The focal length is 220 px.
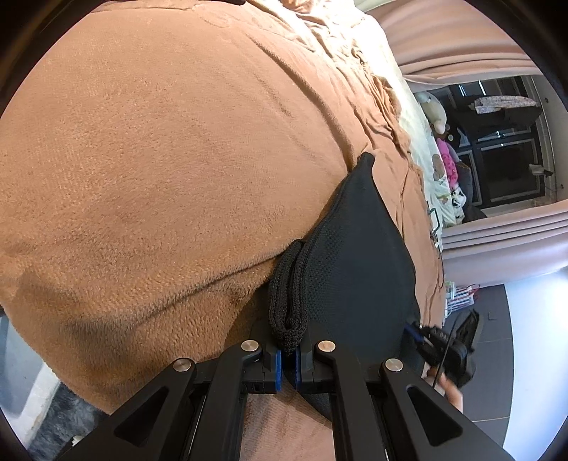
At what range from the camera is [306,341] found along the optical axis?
0.086 metres

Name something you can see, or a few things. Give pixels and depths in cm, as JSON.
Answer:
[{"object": "brown blanket", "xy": [160, 160], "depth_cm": 9.2}]

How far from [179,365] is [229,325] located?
0.144 ft

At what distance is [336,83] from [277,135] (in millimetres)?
322

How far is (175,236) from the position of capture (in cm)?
9.4

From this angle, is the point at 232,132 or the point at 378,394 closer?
the point at 378,394

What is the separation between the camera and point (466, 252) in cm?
137.0

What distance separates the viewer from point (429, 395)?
0.151ft

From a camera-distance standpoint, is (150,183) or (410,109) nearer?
(150,183)

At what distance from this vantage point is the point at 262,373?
2.73 inches

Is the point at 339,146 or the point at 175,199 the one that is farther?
the point at 339,146

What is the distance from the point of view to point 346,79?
0.415m

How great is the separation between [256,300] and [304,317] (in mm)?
39

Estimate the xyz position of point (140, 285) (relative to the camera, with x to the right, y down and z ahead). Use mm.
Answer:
(-61, 17, 77)

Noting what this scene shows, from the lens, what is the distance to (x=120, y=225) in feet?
0.243

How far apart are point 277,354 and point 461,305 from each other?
2190 millimetres

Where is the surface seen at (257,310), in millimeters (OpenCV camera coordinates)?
(-16, 37, 122)

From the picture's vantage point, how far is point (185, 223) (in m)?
0.099
